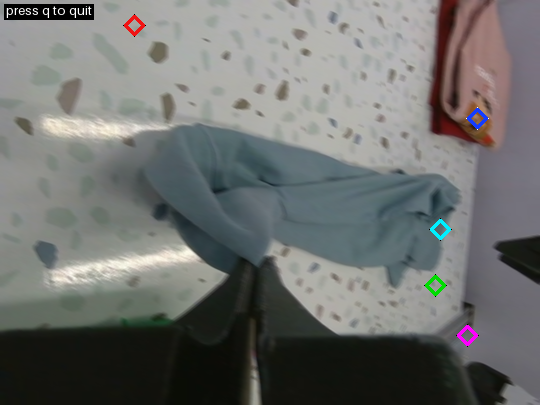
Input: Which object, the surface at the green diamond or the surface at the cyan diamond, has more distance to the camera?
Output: the surface at the green diamond
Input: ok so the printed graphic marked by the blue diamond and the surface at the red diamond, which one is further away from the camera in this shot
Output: the printed graphic marked by the blue diamond
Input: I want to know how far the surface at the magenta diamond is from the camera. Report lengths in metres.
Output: 0.859 m
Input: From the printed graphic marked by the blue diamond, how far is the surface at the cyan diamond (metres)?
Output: 0.209 m
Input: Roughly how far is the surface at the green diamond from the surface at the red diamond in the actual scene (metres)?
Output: 0.709 m
